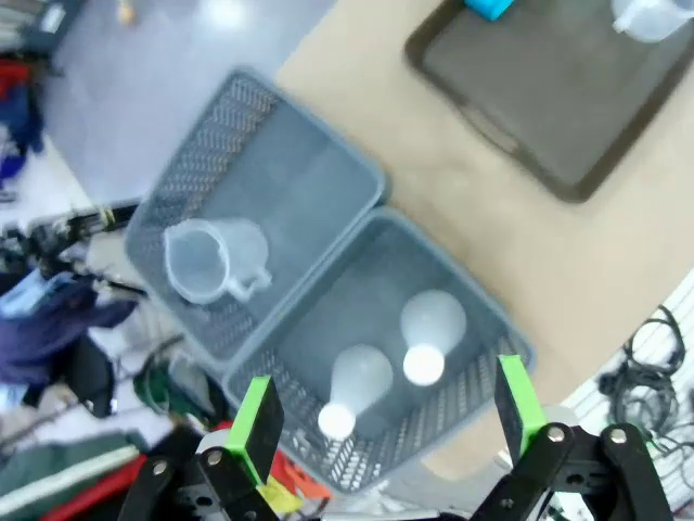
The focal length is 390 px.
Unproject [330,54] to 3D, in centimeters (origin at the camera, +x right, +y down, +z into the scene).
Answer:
(-2.6, -28.3, 47.7)

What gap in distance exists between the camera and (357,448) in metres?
0.524

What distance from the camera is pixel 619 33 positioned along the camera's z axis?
1.176ft

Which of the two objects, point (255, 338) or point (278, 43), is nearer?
point (255, 338)

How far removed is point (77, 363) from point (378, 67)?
5.719 ft

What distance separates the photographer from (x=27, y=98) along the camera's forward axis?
65.55 inches

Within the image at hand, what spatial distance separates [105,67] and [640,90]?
2304 millimetres

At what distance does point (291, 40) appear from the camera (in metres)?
1.385

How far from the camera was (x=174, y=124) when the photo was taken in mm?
1591

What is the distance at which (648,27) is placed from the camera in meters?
0.307

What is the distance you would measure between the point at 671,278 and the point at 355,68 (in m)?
0.508

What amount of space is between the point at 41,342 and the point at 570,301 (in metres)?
1.834

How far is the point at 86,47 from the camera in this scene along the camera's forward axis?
168.7 centimetres

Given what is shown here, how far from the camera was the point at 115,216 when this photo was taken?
0.989 meters

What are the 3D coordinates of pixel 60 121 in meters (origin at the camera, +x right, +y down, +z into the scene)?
(-1.761, -0.885, 1.821)

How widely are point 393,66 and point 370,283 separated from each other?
11.16 inches

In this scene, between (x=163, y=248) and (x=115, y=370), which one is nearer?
(x=163, y=248)

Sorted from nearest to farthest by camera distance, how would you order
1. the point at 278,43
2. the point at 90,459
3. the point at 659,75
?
the point at 659,75 < the point at 90,459 < the point at 278,43

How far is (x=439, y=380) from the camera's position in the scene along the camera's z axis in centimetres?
50.5

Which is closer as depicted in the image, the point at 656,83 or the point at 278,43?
the point at 656,83

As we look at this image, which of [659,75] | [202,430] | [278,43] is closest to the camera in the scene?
[659,75]

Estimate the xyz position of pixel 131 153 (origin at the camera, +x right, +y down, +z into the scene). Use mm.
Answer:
(-1073, -556, 1686)

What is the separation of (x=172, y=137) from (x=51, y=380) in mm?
1266
